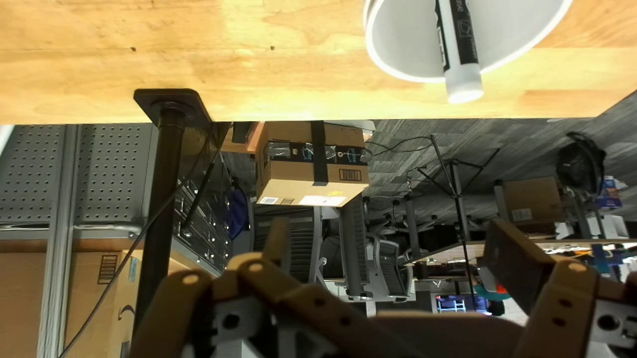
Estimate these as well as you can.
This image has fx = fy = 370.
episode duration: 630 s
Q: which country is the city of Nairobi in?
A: Nairobi is in Kenya.
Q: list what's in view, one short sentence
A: A wooden tabletop, a white round container with a marker, cardboard boxes, a black table leg, a pegboard, office chairs and part of the gripper.
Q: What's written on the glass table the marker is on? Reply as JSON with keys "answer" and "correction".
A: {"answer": null, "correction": "The table is wooden, not glass, and the marker is in a white round container."}
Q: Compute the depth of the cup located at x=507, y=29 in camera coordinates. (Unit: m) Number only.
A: 0.196
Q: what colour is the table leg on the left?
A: black
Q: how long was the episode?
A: 630 s
